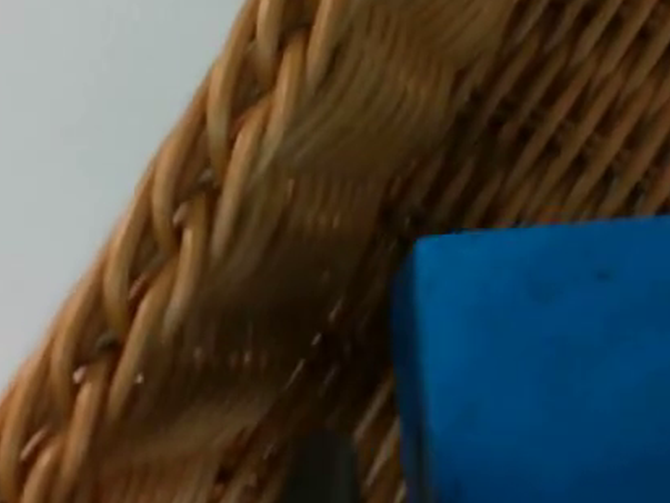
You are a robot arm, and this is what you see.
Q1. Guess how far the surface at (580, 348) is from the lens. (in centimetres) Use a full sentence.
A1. From the look of it, the surface at (580, 348) is 11.8cm from the camera.

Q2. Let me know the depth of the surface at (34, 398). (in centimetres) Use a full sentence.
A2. The distance between the lens and the surface at (34, 398) is 11.5cm.

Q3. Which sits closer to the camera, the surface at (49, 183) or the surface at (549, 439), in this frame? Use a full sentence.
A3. Checking the surface at (49, 183) against the surface at (549, 439), the one with less depth is the surface at (549, 439).

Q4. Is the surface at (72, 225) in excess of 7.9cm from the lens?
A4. Yes.

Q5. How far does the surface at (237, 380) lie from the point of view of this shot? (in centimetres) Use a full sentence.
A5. The camera sees the surface at (237, 380) at a depth of 15.0cm.

